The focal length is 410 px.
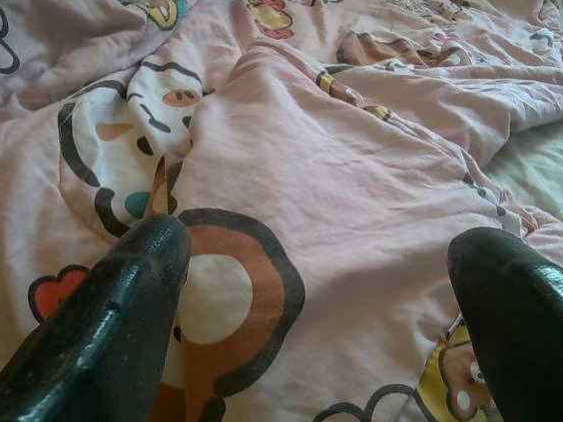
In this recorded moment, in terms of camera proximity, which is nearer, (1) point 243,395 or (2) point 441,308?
(1) point 243,395

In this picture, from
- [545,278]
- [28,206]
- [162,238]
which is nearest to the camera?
[545,278]

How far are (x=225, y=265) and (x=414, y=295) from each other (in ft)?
0.353

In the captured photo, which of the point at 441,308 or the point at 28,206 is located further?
the point at 28,206

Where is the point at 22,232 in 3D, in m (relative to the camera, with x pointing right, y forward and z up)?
(-0.164, 0.254, -0.014)

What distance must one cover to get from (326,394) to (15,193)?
230mm

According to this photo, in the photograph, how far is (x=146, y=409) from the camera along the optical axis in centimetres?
7.4

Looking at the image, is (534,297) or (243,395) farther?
(243,395)

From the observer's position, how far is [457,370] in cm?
21.7

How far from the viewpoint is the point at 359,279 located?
21.0 centimetres

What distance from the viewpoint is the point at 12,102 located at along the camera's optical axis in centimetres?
30.9

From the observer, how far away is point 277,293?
0.626 feet

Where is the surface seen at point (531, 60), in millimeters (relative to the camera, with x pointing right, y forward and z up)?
(384, 617, 232)

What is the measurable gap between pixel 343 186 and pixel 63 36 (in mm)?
282

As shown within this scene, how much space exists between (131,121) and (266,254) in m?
0.202

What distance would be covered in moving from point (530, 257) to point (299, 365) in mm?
138

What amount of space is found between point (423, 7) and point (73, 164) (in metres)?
0.742

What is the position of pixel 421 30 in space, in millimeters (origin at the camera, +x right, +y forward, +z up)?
(223, 648, 289)

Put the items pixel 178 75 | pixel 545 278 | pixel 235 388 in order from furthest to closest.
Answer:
pixel 178 75 → pixel 235 388 → pixel 545 278

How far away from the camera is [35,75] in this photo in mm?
330

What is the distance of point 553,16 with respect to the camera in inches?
32.42

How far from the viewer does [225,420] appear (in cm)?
17.9

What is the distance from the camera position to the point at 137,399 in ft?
0.229
